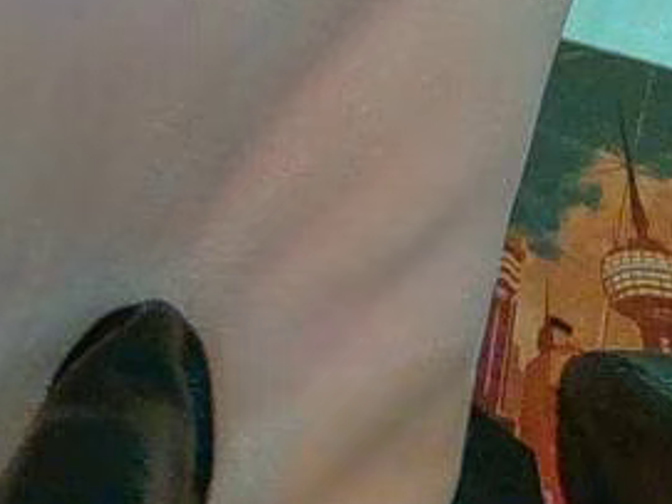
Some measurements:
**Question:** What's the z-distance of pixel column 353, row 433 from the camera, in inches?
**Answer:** 4.4

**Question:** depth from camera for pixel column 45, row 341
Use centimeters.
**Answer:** 8.9

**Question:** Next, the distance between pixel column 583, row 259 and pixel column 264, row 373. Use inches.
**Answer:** 3.7

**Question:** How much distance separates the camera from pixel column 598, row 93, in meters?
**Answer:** 0.217

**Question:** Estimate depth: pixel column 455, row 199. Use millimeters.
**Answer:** 120

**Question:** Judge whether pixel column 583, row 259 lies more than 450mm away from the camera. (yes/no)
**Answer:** no

